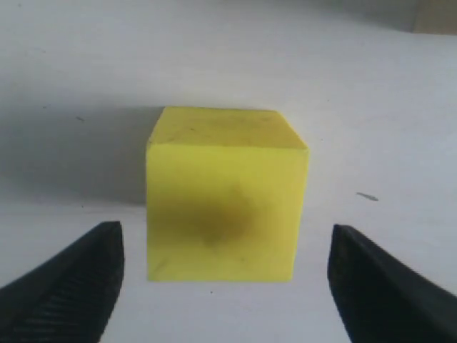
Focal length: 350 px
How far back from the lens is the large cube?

It's 12.6 cm away.

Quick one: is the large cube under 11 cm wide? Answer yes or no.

Yes.

